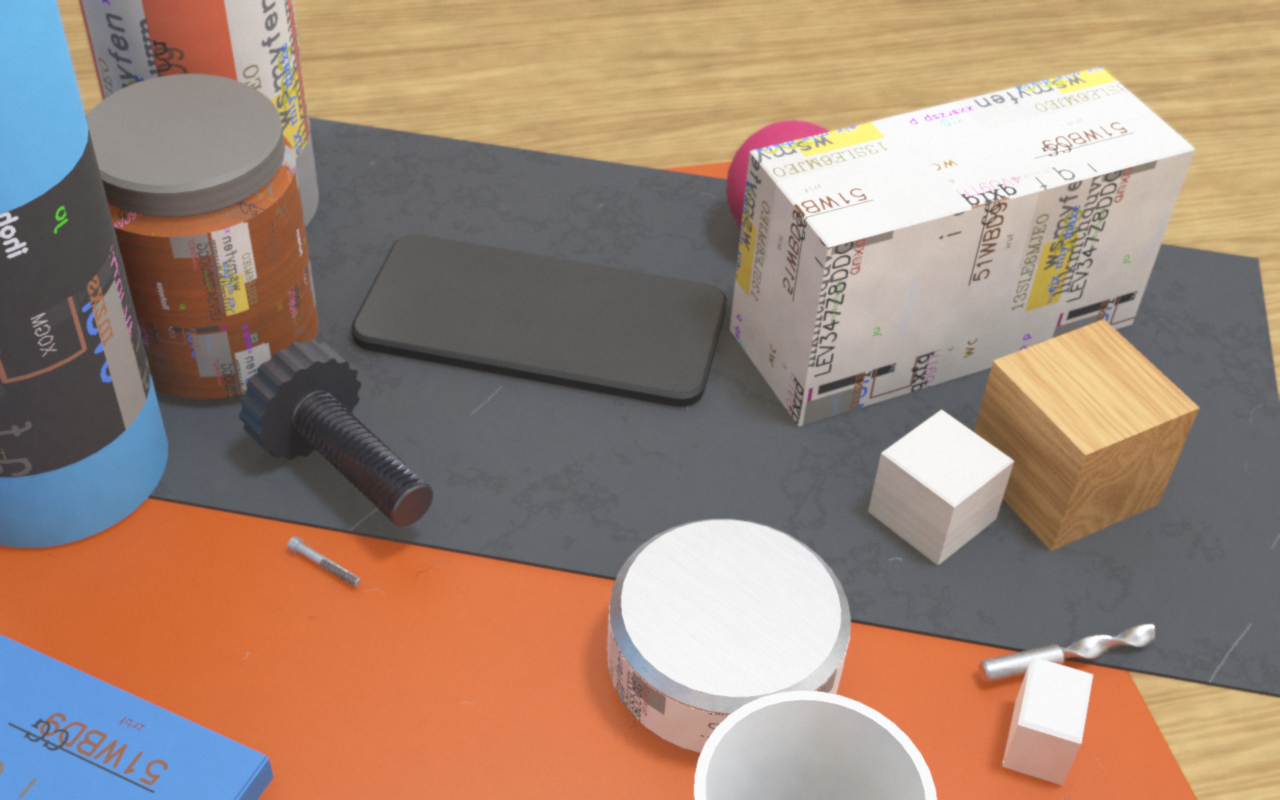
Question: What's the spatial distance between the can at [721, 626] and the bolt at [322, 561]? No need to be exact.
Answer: 6 inches

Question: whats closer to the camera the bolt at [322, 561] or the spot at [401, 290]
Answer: the bolt at [322, 561]

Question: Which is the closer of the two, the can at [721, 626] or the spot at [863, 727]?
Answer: the spot at [863, 727]

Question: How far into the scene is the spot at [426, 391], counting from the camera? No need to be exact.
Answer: 26 inches

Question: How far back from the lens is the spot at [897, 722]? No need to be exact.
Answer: 22 inches

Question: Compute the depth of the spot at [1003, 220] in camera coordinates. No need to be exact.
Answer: 24 inches

